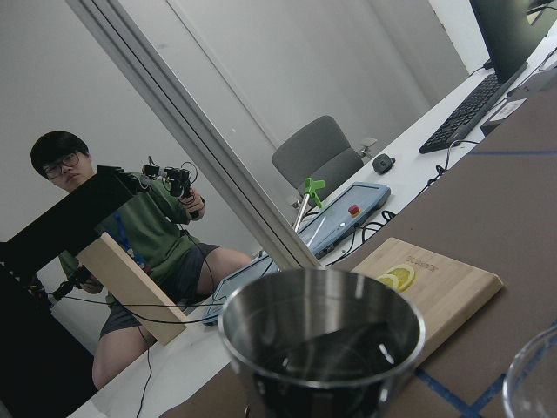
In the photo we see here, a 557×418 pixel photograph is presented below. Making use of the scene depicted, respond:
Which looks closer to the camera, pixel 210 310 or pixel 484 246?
pixel 484 246

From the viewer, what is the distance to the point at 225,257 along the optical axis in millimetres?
1516

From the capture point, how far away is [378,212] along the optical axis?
1065mm

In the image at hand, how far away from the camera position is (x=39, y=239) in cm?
116.1

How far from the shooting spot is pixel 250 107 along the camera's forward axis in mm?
2557

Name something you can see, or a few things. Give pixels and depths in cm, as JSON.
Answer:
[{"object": "seated person", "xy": [130, 235], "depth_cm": 164.4}]

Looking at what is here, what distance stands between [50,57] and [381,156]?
1.962 m

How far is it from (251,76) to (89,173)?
131.5cm

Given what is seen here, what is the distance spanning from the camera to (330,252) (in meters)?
1.048

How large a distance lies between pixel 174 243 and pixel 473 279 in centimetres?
138.9

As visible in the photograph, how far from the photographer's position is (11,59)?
2186 mm

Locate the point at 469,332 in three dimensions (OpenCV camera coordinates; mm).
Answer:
(206, 131, 437)

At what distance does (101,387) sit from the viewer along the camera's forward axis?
53.31 inches

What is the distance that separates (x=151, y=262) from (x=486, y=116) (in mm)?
1308

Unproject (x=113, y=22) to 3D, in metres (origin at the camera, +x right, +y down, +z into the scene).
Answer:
(-0.239, -0.273, 0.584)

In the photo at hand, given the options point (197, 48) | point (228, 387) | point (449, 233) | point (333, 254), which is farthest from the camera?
point (197, 48)

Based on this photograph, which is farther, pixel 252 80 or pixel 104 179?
pixel 252 80

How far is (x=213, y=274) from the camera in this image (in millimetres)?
1501
